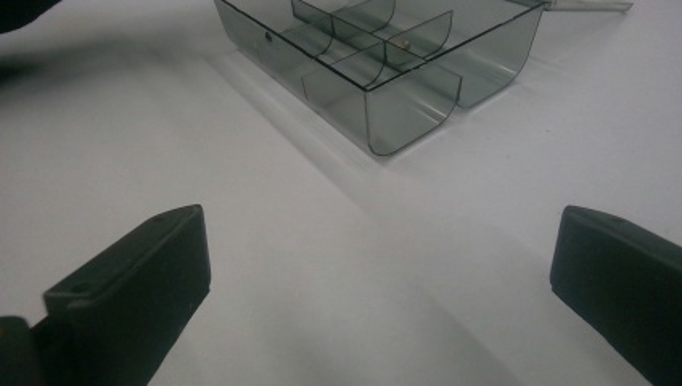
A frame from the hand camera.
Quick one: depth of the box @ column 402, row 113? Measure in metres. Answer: 0.166m
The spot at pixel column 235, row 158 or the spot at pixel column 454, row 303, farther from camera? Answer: the spot at pixel column 235, row 158
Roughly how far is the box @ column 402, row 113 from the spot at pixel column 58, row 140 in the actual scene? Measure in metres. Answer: 0.218m
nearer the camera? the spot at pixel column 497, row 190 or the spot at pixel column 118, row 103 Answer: the spot at pixel column 497, row 190
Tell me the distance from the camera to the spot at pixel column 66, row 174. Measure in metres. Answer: 0.199m
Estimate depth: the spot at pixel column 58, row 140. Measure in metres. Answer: 0.222m
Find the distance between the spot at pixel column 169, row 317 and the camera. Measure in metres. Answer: 0.069m
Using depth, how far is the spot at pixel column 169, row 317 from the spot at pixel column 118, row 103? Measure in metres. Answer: 0.234m
